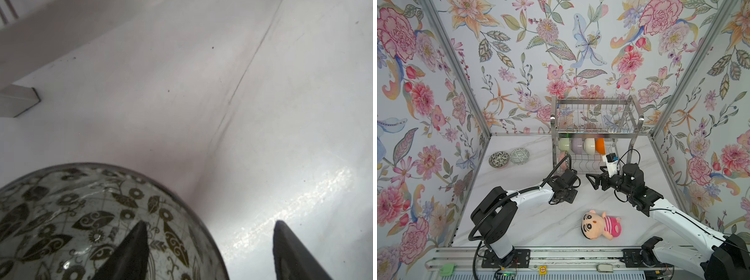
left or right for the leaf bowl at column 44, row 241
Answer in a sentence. Horizontally, the leaf bowl at column 44, row 241 is offset from the gripper to the left.
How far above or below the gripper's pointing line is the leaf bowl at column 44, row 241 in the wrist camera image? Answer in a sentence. In the end effector frame, the vertical misalignment between the approach axis and the leaf bowl at column 44, row 241 is 0.8 inches down.
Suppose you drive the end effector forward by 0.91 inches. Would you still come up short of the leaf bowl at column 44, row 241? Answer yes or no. no
